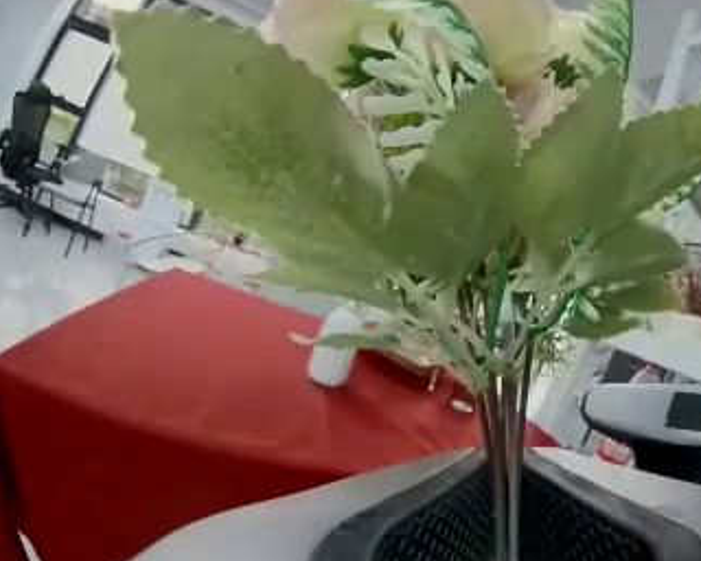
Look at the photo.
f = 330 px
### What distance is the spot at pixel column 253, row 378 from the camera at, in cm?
The spot at pixel column 253, row 378 sits about 45.8 cm away.

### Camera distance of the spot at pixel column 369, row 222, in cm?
That's 9.2 cm.

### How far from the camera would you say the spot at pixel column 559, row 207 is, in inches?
Estimated at 2.9 in.

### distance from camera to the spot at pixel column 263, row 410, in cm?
The camera is 39.0 cm from the spot at pixel column 263, row 410.

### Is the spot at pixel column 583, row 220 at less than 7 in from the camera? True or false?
True

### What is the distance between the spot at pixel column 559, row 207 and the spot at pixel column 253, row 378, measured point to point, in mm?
About 452 mm apart.

